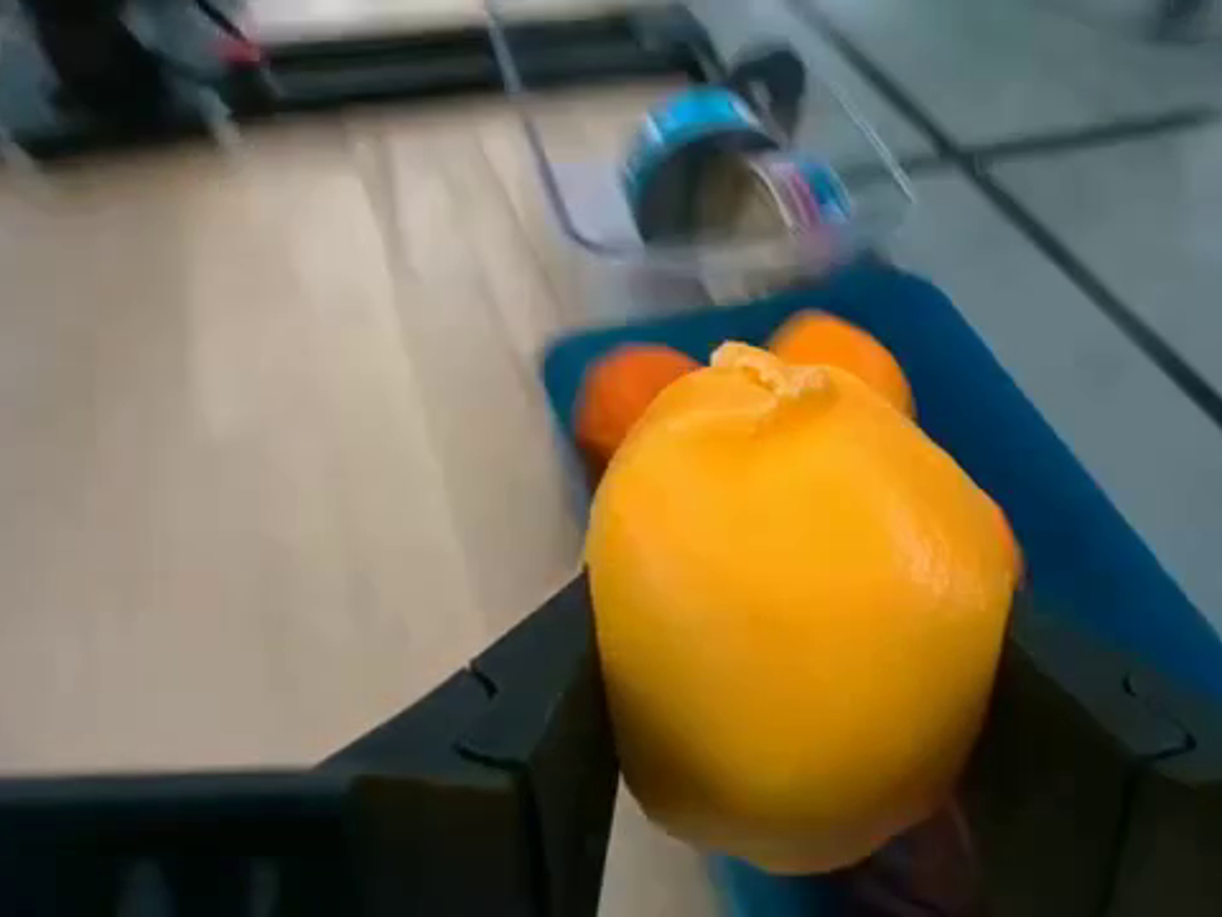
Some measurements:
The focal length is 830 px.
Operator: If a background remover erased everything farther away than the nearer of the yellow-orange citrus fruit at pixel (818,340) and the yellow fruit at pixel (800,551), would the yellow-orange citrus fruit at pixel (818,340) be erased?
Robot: Yes.
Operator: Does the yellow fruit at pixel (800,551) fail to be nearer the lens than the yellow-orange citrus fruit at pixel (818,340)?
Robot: No.
